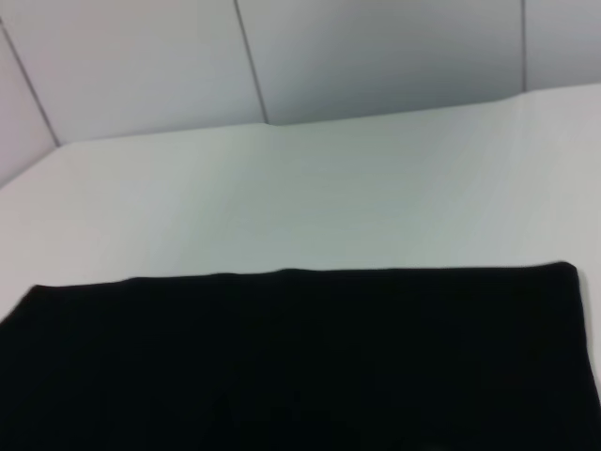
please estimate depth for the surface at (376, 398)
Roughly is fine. approx. 38 centimetres
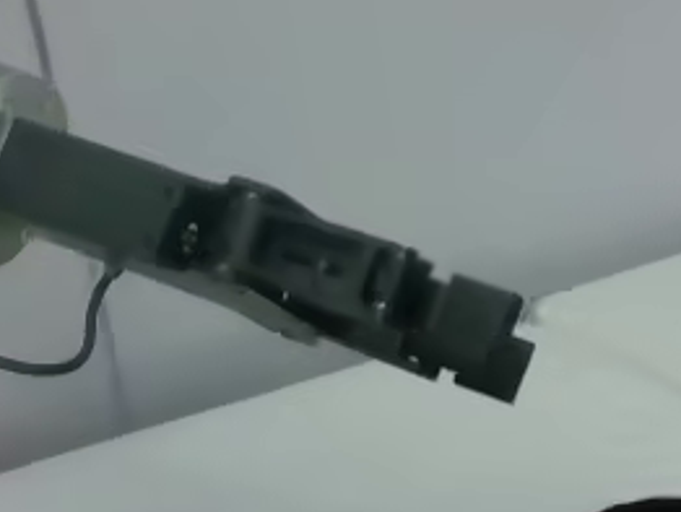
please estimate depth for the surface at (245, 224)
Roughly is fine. approx. 44 centimetres
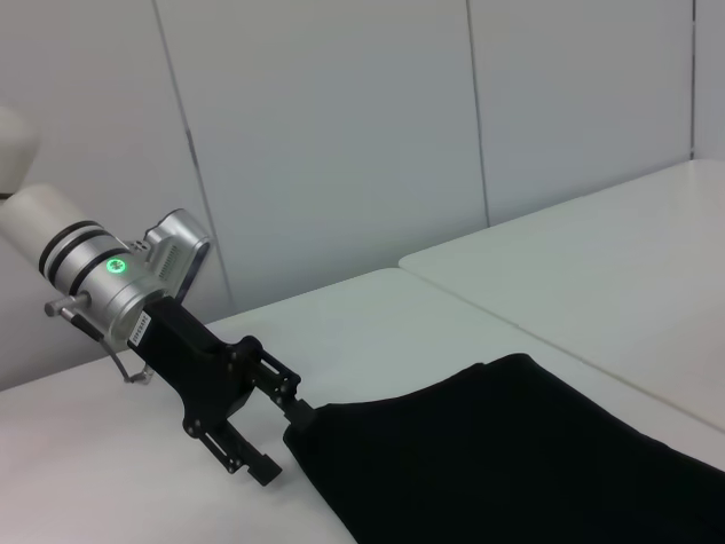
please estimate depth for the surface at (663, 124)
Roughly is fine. approx. 112 centimetres
